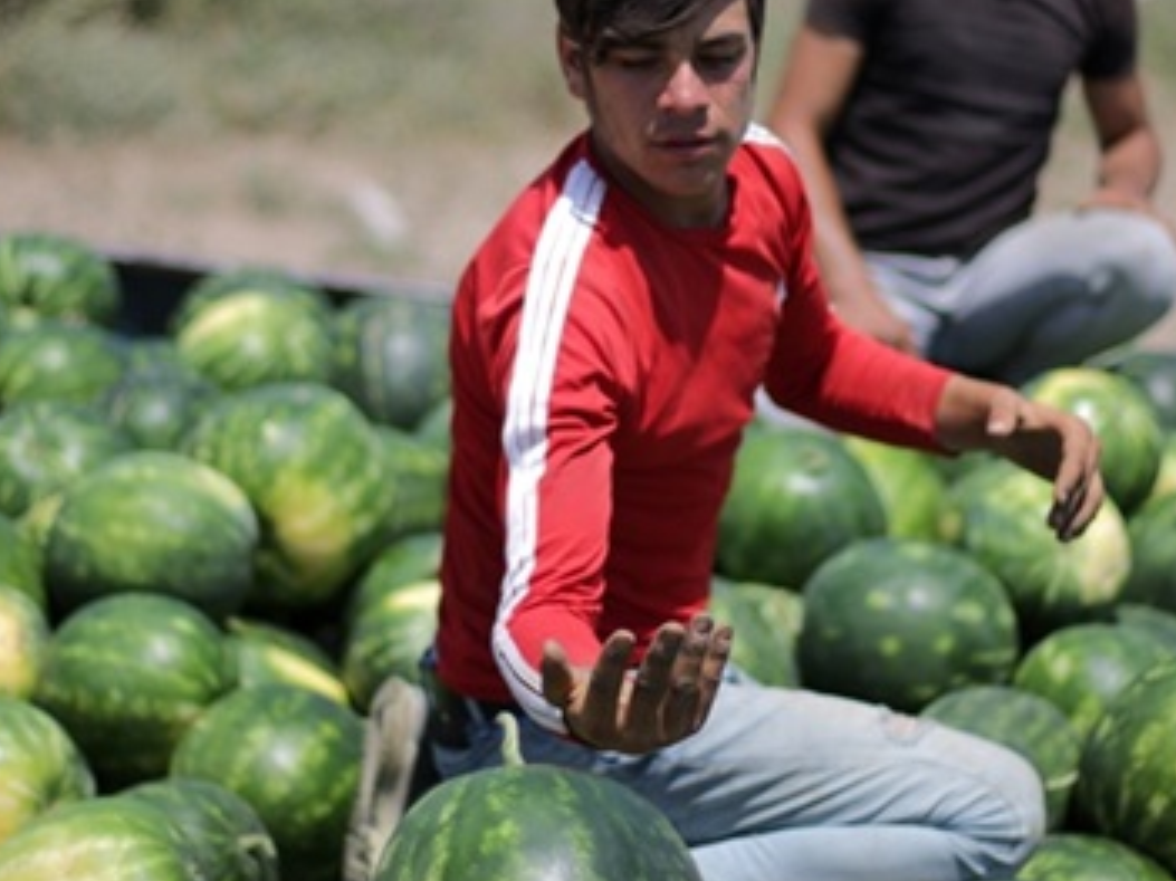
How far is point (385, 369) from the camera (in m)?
5.352
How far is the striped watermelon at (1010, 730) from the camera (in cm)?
406.6
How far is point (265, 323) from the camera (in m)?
5.461
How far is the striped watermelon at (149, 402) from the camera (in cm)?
505.5
